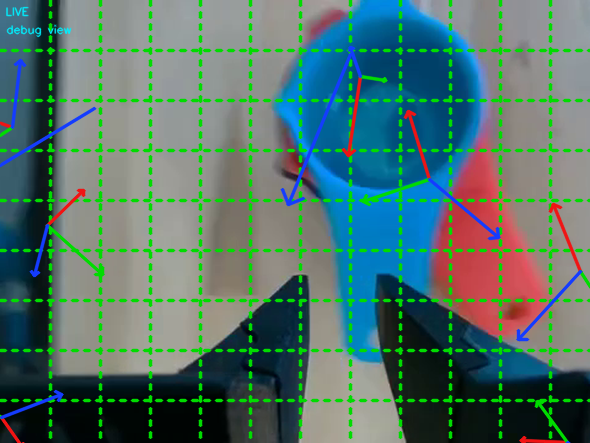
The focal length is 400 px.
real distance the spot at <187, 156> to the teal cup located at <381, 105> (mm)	122
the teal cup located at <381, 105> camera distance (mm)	176
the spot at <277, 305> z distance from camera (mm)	82
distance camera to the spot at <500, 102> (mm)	201
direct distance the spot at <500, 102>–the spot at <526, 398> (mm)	194
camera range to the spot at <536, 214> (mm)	194
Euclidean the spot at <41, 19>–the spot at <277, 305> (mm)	297
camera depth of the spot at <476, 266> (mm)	147
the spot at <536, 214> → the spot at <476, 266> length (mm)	73
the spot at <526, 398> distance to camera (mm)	44
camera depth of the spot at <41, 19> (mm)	272
